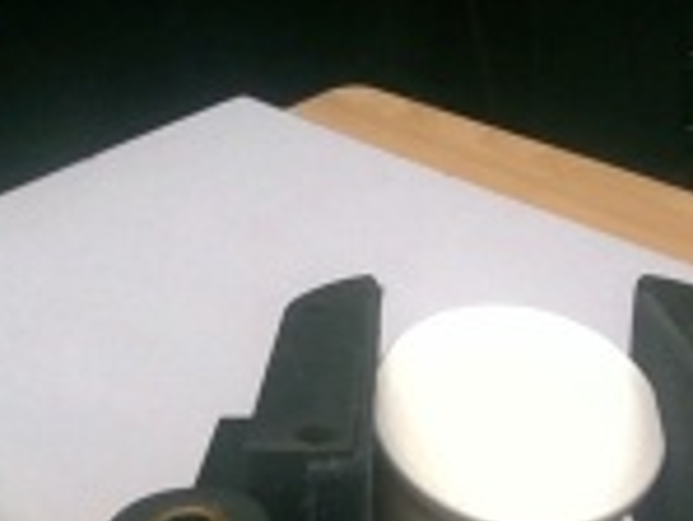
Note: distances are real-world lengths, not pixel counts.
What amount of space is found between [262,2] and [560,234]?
0.94 m

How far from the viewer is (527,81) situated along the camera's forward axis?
1.62m

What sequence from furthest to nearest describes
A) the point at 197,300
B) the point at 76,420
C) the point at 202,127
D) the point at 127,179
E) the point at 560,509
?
the point at 202,127, the point at 127,179, the point at 197,300, the point at 76,420, the point at 560,509

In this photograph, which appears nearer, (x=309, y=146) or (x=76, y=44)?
(x=309, y=146)

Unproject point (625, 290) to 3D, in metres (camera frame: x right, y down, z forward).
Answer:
(0.134, 0.015, 0.478)

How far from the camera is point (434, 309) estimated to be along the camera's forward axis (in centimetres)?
47.8

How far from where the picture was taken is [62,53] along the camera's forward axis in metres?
1.10

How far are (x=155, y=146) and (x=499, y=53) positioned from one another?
1032 millimetres

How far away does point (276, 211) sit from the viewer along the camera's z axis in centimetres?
57.5

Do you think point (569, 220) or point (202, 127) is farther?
point (202, 127)

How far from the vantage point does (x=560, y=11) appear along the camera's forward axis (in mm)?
1582

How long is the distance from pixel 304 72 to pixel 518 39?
1.153ft

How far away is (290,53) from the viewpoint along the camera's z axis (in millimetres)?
1457

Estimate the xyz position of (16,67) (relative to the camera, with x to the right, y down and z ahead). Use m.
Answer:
(-0.334, -0.196, 1.052)

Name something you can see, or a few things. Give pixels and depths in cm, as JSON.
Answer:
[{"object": "white tube", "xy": [504, 509], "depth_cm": 7.9}]

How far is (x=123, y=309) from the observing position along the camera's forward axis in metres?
0.50

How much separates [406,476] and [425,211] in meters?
0.48

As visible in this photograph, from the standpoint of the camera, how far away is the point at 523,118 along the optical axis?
5.418ft
